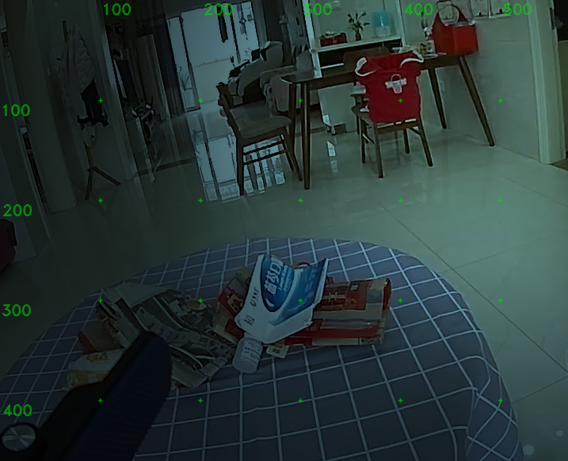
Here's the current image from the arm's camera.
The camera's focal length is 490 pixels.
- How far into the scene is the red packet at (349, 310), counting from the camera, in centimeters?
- around 45.2 centimetres
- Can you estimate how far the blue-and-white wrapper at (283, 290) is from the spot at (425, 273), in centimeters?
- around 17.6 centimetres
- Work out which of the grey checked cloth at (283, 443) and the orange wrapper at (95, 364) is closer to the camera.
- the grey checked cloth
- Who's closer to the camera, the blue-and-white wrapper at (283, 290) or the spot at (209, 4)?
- the blue-and-white wrapper at (283, 290)
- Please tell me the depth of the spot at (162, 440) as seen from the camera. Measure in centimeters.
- around 36.7 centimetres
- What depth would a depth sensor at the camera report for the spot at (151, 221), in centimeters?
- around 325.5 centimetres
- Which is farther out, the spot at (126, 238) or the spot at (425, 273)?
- the spot at (126, 238)
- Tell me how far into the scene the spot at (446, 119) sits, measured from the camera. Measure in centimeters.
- around 379.8 centimetres
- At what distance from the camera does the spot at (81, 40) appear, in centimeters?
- around 383.3 centimetres
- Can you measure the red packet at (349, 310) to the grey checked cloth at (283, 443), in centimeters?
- around 15.4 centimetres
